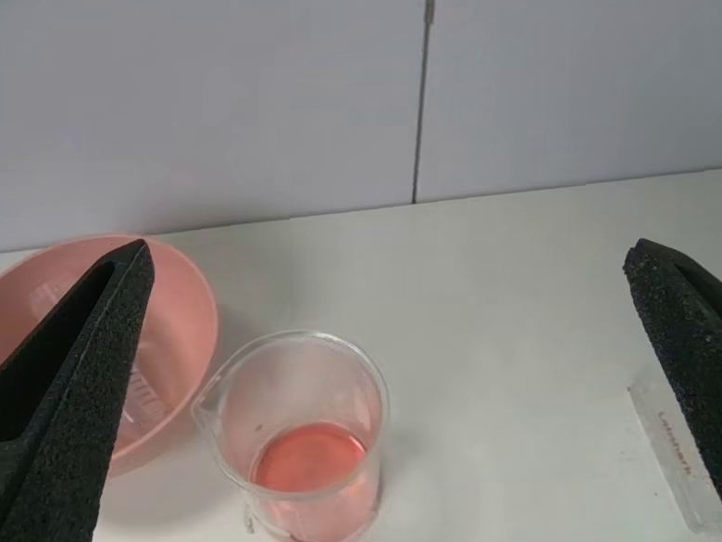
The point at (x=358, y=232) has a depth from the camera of 463 millimetres.
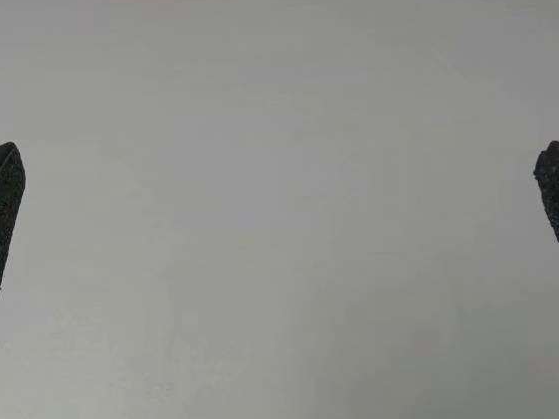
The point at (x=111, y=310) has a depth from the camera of 254 millimetres.
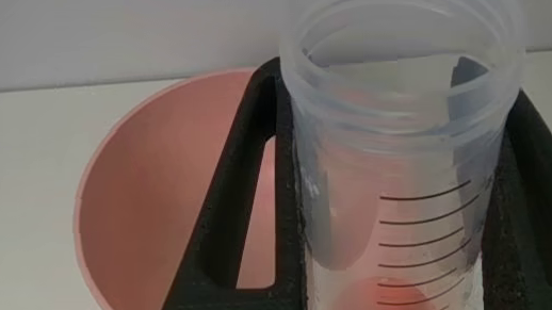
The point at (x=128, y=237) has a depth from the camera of 333 millimetres.
